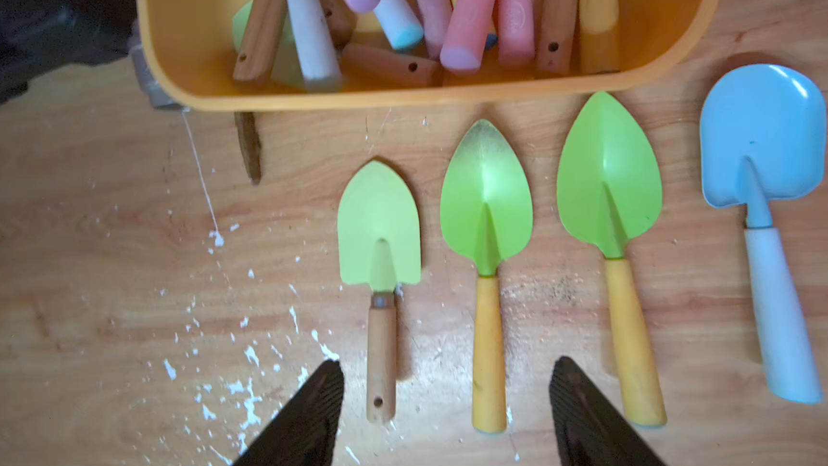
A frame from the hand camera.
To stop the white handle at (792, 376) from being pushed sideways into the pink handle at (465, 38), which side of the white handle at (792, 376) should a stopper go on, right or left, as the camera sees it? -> left
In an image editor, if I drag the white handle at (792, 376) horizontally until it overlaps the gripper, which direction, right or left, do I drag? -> left
